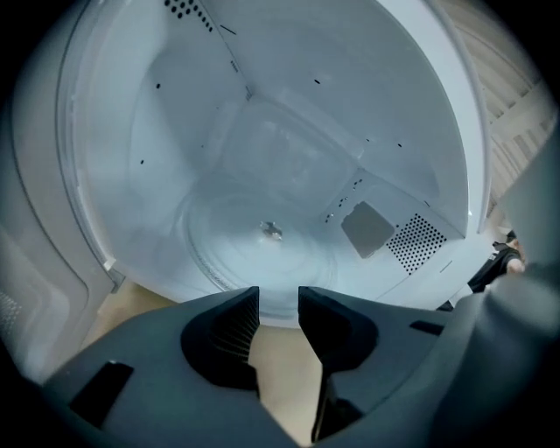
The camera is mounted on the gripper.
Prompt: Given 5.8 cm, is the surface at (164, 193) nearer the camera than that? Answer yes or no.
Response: No.

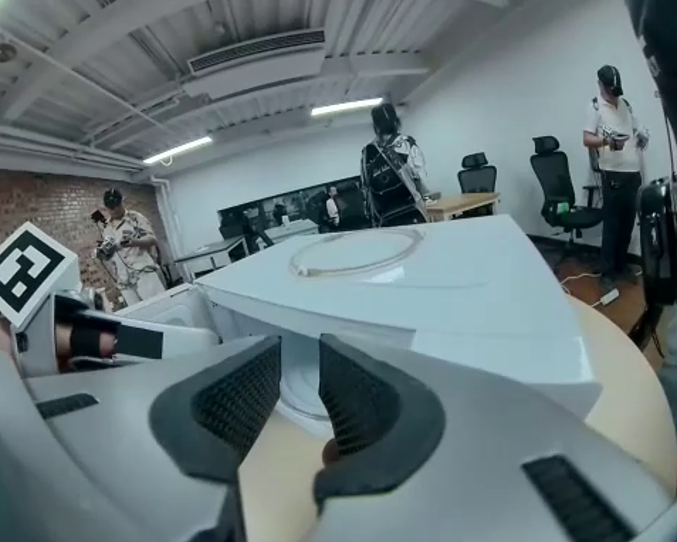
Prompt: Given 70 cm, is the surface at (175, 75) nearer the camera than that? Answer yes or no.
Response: No.

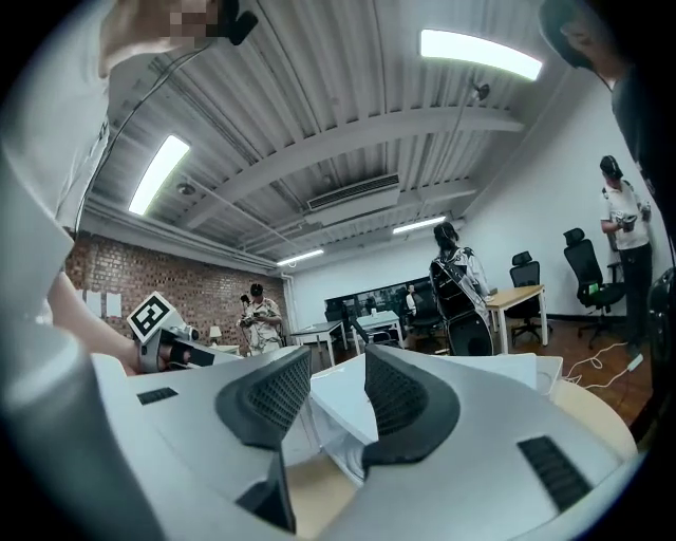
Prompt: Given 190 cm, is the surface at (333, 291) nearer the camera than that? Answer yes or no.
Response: No.

